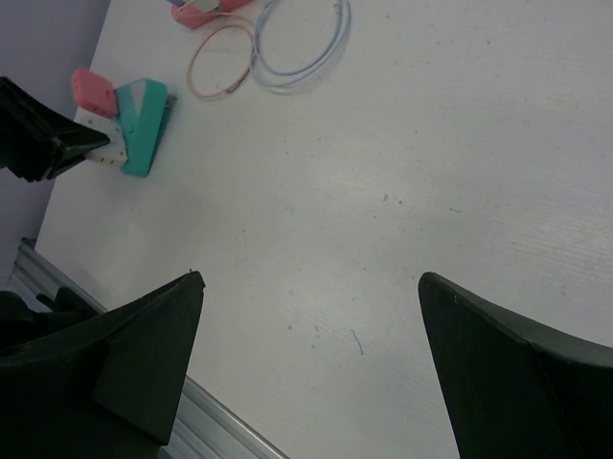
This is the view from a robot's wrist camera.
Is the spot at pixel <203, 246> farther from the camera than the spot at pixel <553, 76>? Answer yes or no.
yes
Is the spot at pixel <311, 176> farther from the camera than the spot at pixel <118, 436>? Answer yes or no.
yes
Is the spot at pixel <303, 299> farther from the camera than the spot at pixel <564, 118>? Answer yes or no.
yes
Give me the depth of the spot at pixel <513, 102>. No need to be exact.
30 centimeters
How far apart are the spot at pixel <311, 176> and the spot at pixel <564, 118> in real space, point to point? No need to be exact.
22 centimeters
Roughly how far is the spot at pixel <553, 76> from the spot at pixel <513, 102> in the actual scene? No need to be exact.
3 centimeters
